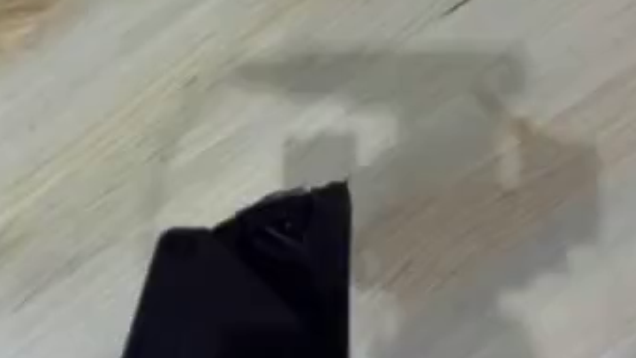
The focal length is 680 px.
| the spot at pixel column 140, row 76 camera range | 16.9 inches. |
| camera range to the spot at pixel column 145, row 193 | 17.0 inches. |
| sensor-to-spot at pixel column 292, row 104 distance | 16.7 inches. |
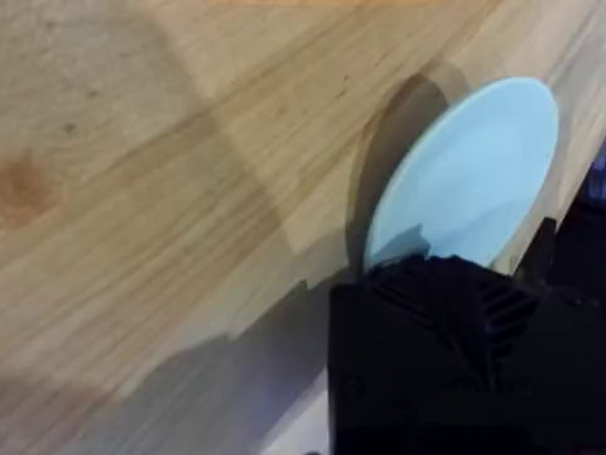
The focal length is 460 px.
| the spot at pixel column 563, row 82 camera range | 14.0 inches. |
| camera range to the spot at pixel column 225, row 429 | 5.8 inches. |
| sensor-to-spot at pixel column 259, row 151 distance | 5.0 inches. |
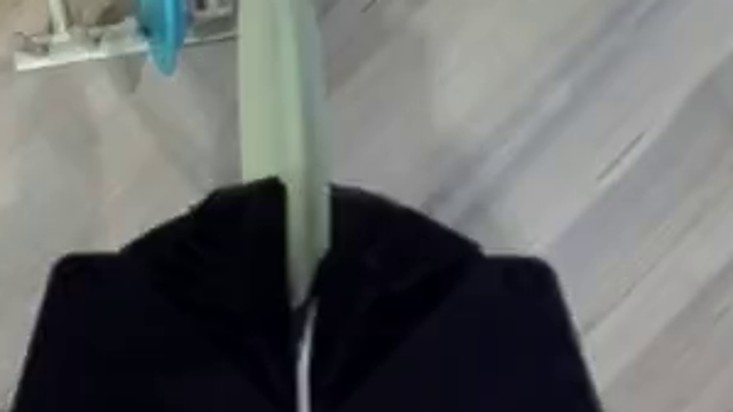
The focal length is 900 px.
| the spot at pixel column 148, row 18 camera range | 15.9 inches. |
| camera range to the spot at pixel column 118, row 165 | 18.0 inches. |
| sensor-to-spot at pixel column 329, row 67 distance | 18.6 inches. |
